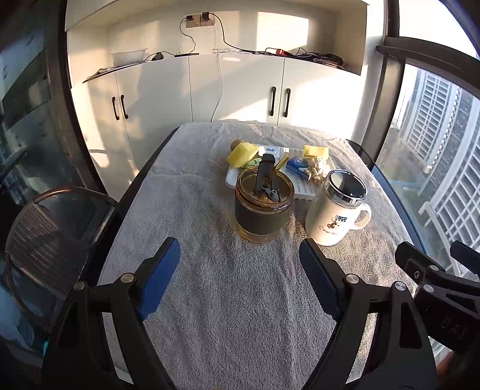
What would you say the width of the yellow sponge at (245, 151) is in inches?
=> Approx. 1.6 inches
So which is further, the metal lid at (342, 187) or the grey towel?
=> The metal lid
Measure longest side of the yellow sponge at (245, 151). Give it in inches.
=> Approx. 2.6 inches
